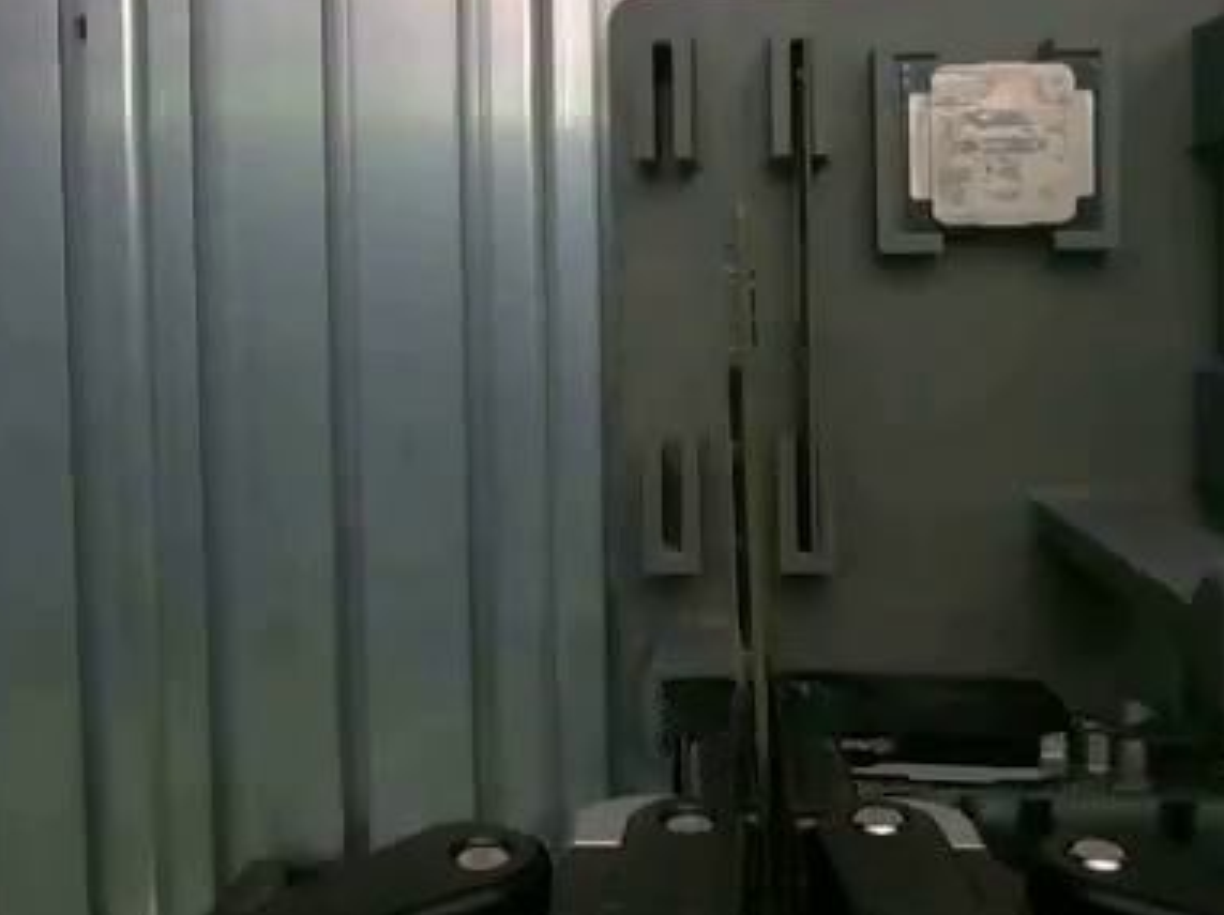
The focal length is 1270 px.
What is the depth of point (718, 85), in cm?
35.2
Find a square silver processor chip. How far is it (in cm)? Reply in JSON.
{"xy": [1003, 158], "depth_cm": 33.6}
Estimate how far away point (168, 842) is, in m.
0.37
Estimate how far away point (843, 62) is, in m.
0.35
